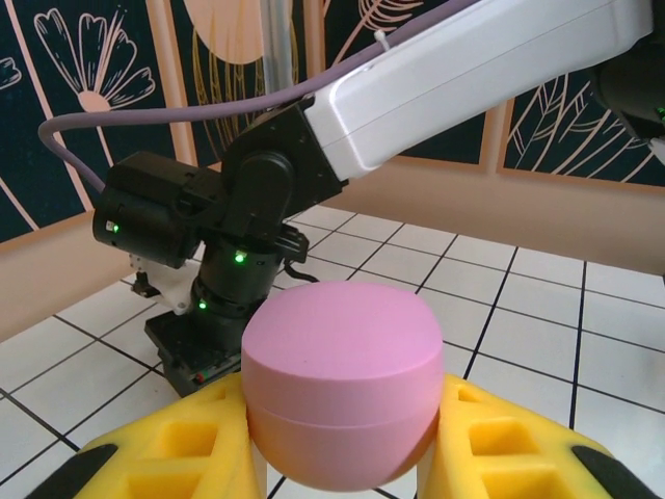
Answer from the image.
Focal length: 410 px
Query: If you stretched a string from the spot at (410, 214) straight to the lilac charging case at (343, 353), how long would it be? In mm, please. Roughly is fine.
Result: ~781 mm.
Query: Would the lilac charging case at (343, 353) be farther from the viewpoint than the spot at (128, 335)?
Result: Nope.
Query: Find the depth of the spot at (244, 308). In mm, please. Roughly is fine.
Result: ~304 mm.
